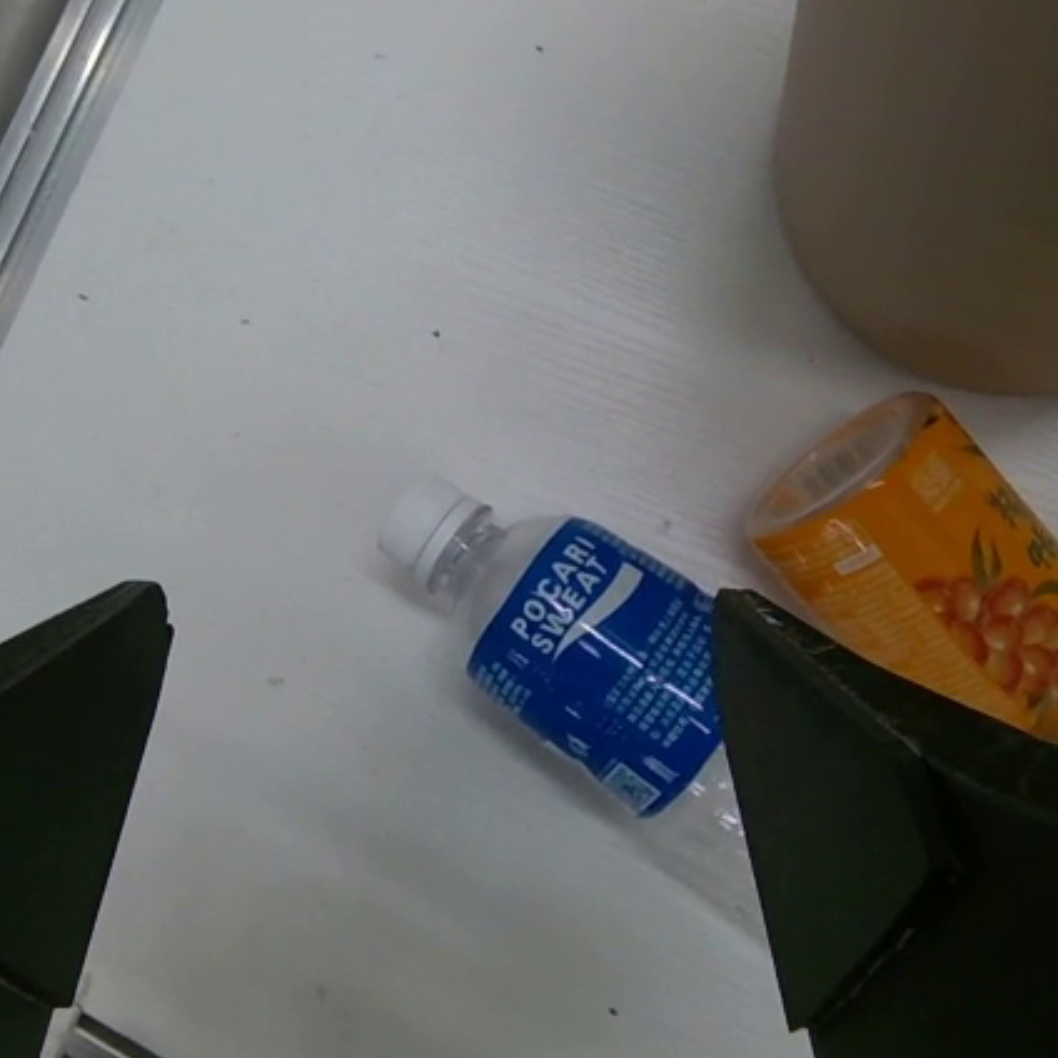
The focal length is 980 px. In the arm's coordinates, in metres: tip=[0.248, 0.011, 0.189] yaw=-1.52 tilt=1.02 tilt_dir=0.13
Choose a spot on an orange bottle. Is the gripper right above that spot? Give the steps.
Orange bottle: pixel (936, 577)
Where the gripper would land: (508, 617)
Gap right in the image ≈ 0.110 m
Gap up in the image ≈ 0.010 m
Image right, in the arm's axes = (cos(yaw), sin(yaw)) = (cos(-1.52), sin(-1.52)) = (0.051, -0.999)
Image up, in the arm's axes = (-sin(yaw), cos(yaw)) = (0.999, 0.051)
Move = gap right * image right + gap up * image up = 0.110 * (0.051, -0.999) + 0.010 * (0.999, 0.051) = (0.016, -0.109) m
Goal = tip + move = (0.248, 0.011) + (0.016, -0.109) = (0.264, -0.098) m
Distance to move = sqrt(0.016^2 + (-0.109)^2) = 0.110 m
Lined up (within 0.02 m)? 0.110 >= 0.02, so no
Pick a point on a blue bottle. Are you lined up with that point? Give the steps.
Blue bottle: pixel (592, 664)
Where the gripper would land: (508, 617)
Gap right in the image ≈ 0.022 m
Gap up in the image ≈ -0.012 m
Image right, in the arm's axes = (cos(yaw), sin(yaw)) = (cos(-1.52), sin(-1.52)) = (0.051, -0.999)
Image up, in the arm's axes = (-sin(yaw), cos(yaw)) = (0.999, 0.051)
Move = gap right * image right + gap up * image up = 0.022 * (0.051, -0.999) + (-0.012) * (0.999, 0.051) = (-0.011, -0.023) m
Goal = tip + move = (0.248, 0.011) + (-0.011, -0.023) = (0.237, -0.012) m
Distance to move = sqrt((-0.011)^2 + (-0.023)^2) = 0.025 m
Lined up (within 0.02 m)? 0.025 >= 0.02, so no
